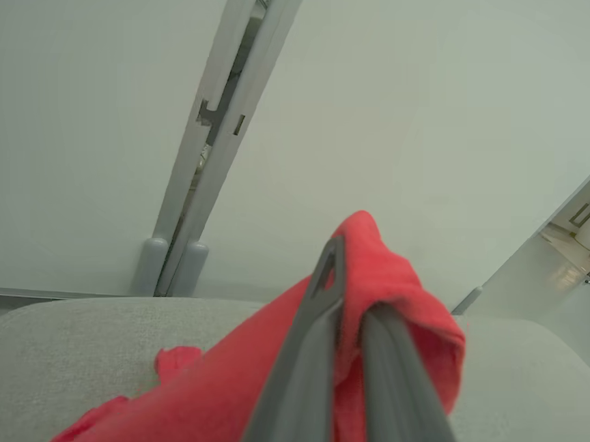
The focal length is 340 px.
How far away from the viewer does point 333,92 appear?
540 mm

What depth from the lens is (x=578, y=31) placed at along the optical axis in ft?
1.848

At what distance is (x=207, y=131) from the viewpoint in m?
0.541

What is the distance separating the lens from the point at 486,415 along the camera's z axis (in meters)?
0.407

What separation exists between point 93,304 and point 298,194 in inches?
15.53

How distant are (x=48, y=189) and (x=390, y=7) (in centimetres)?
57.3

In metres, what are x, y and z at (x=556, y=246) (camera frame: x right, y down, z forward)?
(2.956, 0.293, 3.432)

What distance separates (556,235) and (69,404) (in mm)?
4720

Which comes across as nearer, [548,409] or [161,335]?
[161,335]

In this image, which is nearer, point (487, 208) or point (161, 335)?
point (161, 335)

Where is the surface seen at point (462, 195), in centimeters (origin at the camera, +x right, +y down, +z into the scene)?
(41.2, -6.3, 77.8)

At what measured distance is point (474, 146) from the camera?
689 mm

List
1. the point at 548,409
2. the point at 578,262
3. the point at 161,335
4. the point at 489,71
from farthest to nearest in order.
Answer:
the point at 578,262, the point at 489,71, the point at 548,409, the point at 161,335

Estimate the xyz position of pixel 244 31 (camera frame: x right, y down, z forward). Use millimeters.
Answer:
(-69, -260, 463)

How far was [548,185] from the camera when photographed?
848 mm

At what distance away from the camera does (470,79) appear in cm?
58.0

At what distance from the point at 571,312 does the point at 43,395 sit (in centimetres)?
294.7

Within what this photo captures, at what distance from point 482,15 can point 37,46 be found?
2.073 ft

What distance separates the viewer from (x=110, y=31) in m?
0.425

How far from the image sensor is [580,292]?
2.627m

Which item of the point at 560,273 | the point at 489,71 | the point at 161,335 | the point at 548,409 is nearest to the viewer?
the point at 161,335

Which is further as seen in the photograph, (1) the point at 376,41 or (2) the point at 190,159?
(2) the point at 190,159

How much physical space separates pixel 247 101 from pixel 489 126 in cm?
50.2
